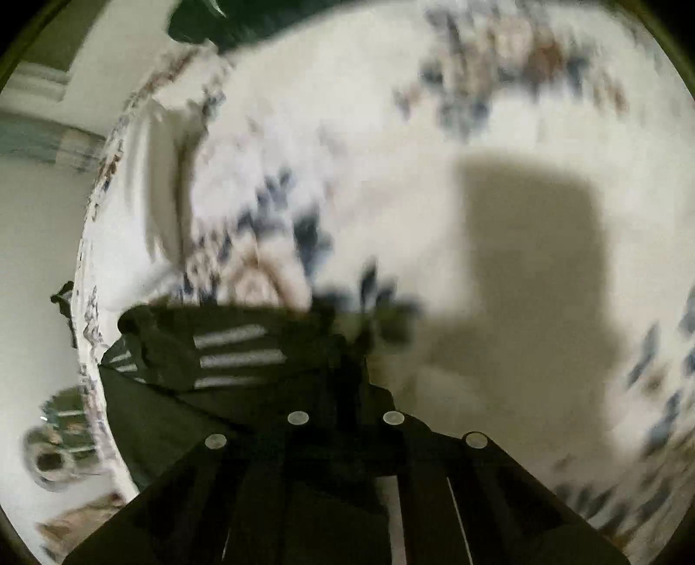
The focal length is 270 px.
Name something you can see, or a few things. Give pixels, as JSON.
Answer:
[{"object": "bedspread", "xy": [391, 152]}]

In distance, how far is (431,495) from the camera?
1.83 inches

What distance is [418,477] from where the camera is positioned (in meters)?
0.052
